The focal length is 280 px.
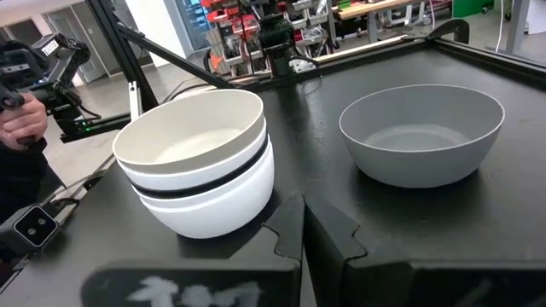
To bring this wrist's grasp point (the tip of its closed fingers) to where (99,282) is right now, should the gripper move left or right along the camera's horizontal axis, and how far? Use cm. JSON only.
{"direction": "left", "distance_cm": 3.3}

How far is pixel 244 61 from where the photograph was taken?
2175 mm

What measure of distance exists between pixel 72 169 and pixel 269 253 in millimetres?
3354

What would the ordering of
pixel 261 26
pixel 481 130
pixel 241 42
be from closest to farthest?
pixel 481 130 → pixel 261 26 → pixel 241 42

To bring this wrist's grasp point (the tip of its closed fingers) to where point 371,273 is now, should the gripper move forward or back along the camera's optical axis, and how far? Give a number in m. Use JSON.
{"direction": "back", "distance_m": 0.062}

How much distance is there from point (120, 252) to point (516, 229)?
1.281ft

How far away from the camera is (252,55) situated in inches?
82.06

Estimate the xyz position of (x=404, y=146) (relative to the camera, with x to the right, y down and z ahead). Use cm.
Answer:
(16.4, -1.0, 34.6)

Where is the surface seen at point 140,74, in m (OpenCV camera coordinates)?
(-0.328, -0.196, 0.674)

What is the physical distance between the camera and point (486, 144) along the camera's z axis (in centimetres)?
23.7

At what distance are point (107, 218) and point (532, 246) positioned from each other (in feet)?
1.52

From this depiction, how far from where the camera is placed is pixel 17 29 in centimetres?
405.3

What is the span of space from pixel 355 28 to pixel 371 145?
3498 millimetres

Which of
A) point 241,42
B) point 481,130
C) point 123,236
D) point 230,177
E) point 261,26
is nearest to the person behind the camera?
point 230,177

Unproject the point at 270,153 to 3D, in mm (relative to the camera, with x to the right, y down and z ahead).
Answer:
(-4, -2, 302)

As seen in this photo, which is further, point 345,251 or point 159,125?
point 159,125

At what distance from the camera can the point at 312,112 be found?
50.6 centimetres

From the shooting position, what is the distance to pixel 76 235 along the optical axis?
366 mm

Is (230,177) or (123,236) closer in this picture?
(230,177)

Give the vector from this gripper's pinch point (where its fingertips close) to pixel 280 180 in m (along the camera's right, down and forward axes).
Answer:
(-0.003, 0.015, 0.248)

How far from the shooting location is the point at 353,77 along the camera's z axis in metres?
0.60

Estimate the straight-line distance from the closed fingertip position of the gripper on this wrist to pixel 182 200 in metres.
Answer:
0.17

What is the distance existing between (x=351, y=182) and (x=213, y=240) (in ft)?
0.55

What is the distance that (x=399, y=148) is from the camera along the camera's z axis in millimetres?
344

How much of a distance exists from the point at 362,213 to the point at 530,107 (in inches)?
11.01

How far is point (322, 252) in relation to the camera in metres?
0.08

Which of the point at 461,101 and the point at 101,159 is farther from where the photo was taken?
the point at 101,159
